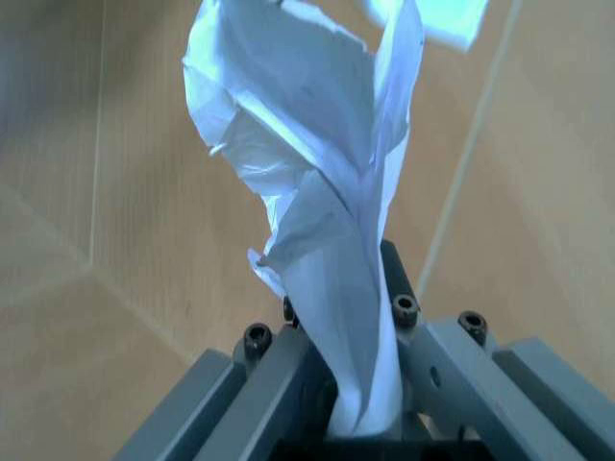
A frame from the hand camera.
Q1. Checking: how far is the spot at (589, 214) from my camera right now? Tell me briefly.
A1. The scene depth at the spot at (589, 214) is 191 millimetres.

Q2. Checking: how far is the spot at (180, 251) from my camera right now? Tell me briefly.
A2. The scene depth at the spot at (180, 251) is 225 millimetres.

Q3. Checking: how far is the spot at (506, 42) from my camera right now? Tell me briefly.
A3. The scene depth at the spot at (506, 42) is 243 millimetres.

Q4. Checking: how far is the spot at (258, 102) from my camera right now? Tell me briefly.
A4. The scene depth at the spot at (258, 102) is 85 millimetres.

